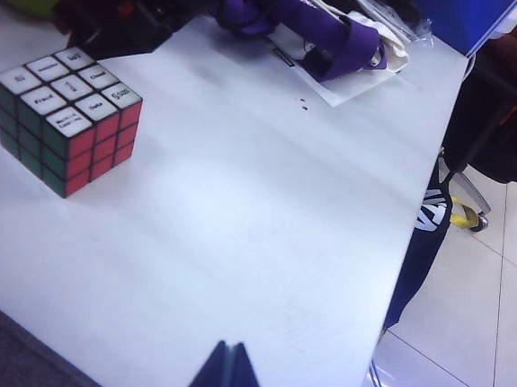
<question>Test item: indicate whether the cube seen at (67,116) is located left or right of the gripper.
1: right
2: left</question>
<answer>2: left</answer>
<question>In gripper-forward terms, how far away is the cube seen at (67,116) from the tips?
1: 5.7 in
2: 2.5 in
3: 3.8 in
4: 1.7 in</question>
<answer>1: 5.7 in</answer>
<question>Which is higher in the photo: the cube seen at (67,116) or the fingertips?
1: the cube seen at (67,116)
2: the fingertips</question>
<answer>1: the cube seen at (67,116)</answer>
